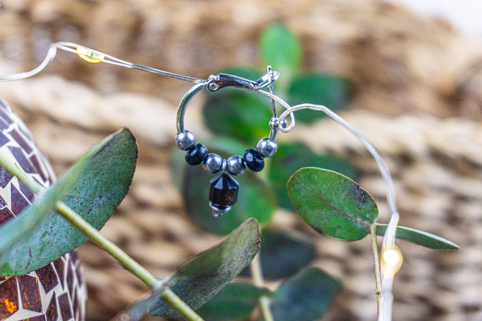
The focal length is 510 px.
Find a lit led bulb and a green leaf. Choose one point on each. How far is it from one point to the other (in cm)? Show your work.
Lit led bulb: pixel (391, 260), depth ≈ 11.2 cm
Green leaf: pixel (211, 269), depth ≈ 11.7 cm
Offset in the image plane ≈ 4.0 cm
Depth offset = 11.7 − 11.2 = 0.5 cm
Straight-line distance = √(offset in the image plane² + depth offset²) = √(4.0² + 0.5²) = 4.0 cm
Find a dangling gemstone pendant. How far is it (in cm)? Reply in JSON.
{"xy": [222, 194], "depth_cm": 13.4}
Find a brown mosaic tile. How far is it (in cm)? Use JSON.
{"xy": [30, 293], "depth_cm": 11.6}
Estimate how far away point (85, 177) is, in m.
0.115
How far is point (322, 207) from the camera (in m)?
0.124
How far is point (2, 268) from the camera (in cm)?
9.9
